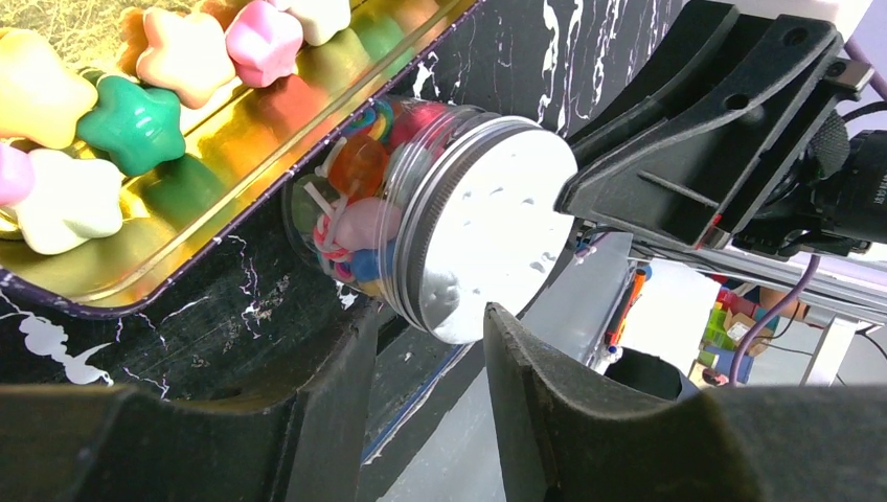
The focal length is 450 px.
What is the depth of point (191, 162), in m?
0.119
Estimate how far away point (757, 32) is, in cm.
19.2
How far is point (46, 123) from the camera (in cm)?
9.4
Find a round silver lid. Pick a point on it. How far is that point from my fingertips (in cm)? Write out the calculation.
Where the fingertips would meet: at (428, 309), depth ≈ 14.9 cm
Round silver lid: at (497, 232), depth ≈ 15.2 cm
Ahead = object depth - fingertip depth = 15.2 - 14.9 = 0.3 cm
Right of the fingertips ≈ 2.3 cm
Down from the fingertips ≈ -2.5 cm
Total distance = sqrt(ahead^2 + right^2 + down^2) = sqrt(0.3^2 + 2.3^2 + (-2.5)^2) = 3.4 cm
